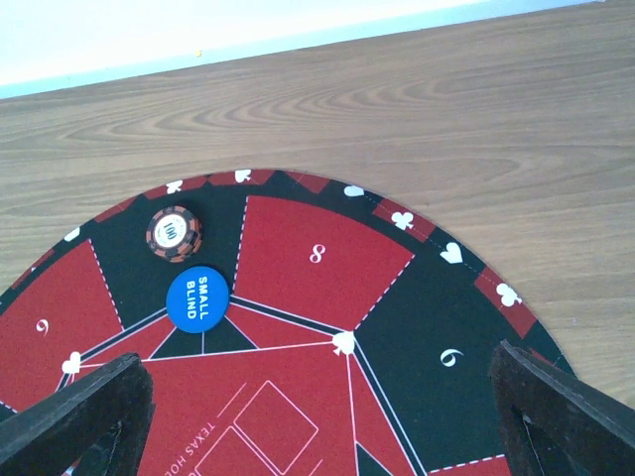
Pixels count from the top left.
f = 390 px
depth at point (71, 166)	351 millimetres
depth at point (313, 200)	293 millimetres
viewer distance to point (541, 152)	275 millimetres
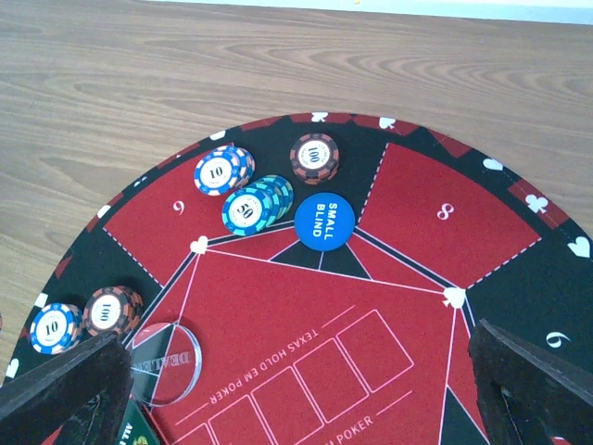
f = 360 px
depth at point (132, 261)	315 millimetres
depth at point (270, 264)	291 millimetres
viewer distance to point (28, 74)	423 millimetres
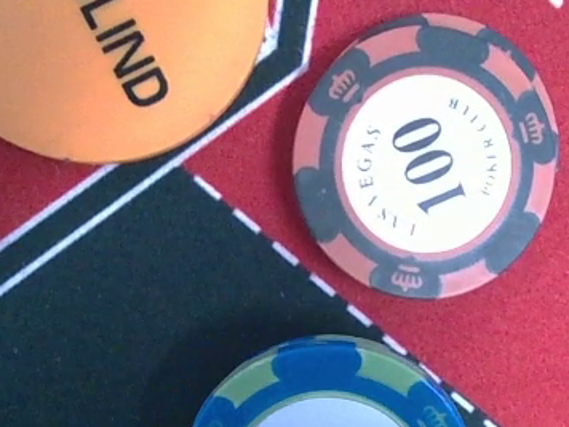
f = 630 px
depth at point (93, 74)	90 millimetres
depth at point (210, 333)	95 millimetres
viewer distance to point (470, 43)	92 millimetres
